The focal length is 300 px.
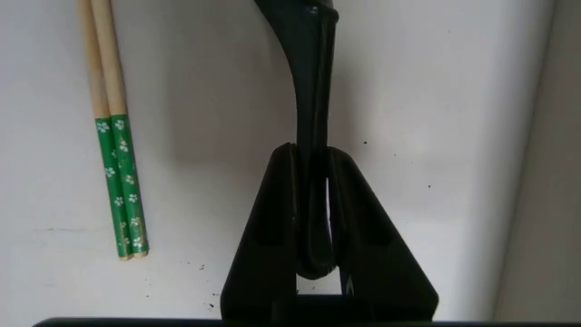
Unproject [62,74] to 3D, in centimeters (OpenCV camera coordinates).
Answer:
(-11.4, -4.5, 14.7)

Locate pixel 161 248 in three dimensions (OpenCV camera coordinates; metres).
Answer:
(-0.072, 0.048, 0.165)

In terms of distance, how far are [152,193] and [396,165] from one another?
13.4 cm

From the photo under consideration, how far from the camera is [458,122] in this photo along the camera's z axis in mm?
161

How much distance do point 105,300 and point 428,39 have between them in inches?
8.96

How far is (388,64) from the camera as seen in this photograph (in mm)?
154

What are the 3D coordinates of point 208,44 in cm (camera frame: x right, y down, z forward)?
(-4.1, -5.9, 14.7)

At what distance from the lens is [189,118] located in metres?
0.154

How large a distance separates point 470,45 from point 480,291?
14.9 cm

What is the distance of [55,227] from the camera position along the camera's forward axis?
16.0 centimetres

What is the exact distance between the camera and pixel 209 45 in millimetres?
147

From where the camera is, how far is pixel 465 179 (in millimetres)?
167

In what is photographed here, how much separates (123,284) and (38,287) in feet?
0.150

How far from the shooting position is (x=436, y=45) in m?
0.153

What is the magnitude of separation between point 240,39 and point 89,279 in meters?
0.156

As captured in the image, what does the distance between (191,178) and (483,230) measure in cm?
17.2

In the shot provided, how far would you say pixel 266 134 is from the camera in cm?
15.5

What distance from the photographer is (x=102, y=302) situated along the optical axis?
168 mm
